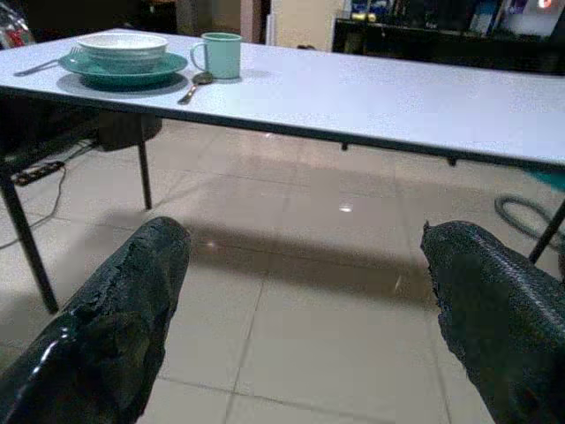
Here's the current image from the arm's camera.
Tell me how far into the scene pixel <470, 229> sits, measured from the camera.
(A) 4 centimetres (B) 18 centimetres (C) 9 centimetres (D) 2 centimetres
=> C
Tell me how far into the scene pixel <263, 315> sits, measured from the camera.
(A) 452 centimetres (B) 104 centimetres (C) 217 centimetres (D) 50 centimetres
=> B
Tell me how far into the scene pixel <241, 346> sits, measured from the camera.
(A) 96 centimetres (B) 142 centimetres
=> A
